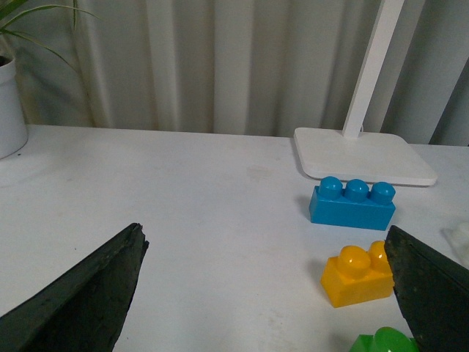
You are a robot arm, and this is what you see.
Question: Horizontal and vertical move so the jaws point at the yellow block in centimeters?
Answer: right 9.8 and down 13.4

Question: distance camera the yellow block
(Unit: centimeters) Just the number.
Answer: 25.5

